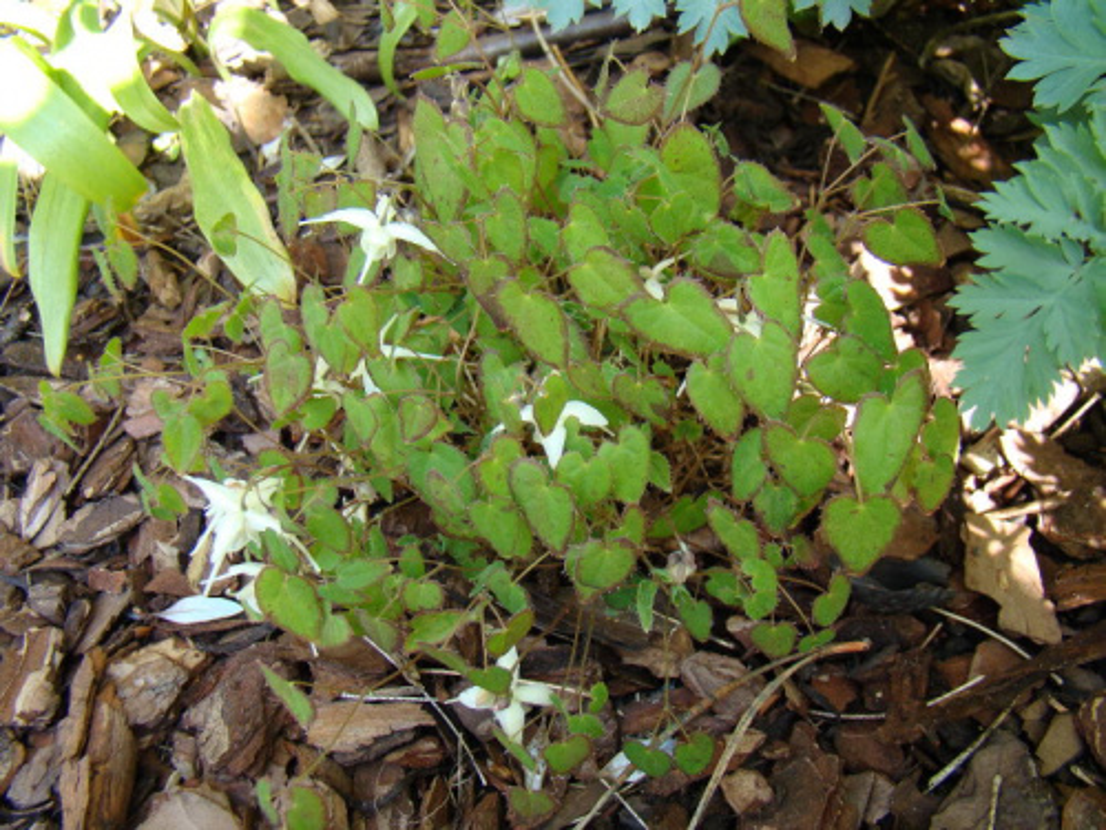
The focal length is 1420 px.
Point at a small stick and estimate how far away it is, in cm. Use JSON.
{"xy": [967, 751], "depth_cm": 50.7}
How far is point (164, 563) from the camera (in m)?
0.554
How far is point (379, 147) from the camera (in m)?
0.637
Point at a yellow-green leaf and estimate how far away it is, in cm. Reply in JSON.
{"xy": [233, 204], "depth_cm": 56.2}
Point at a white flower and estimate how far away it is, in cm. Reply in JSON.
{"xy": [379, 231], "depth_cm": 47.2}
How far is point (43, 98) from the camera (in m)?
0.557
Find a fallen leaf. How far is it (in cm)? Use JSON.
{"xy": [1009, 576], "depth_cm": 52.9}
